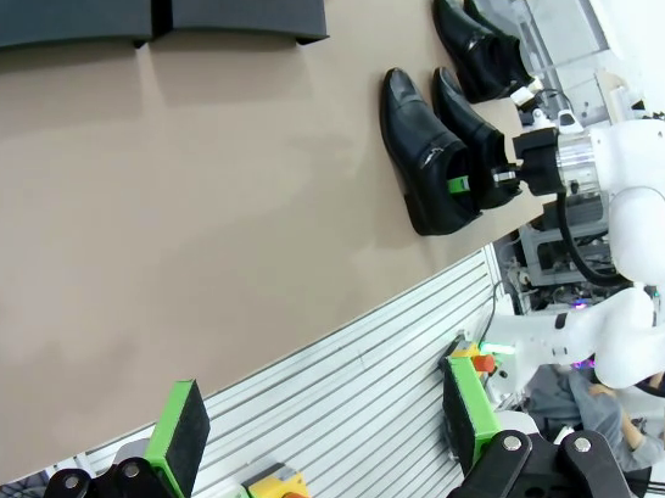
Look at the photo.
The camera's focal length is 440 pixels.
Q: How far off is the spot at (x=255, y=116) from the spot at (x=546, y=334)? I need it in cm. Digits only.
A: 74.9
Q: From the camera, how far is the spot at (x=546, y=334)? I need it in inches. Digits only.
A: 34.5
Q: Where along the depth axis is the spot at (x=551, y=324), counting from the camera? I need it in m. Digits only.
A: 0.880
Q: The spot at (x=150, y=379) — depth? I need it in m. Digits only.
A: 0.394
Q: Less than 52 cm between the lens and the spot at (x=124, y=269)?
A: yep
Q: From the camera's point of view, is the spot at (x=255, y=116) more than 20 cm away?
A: yep
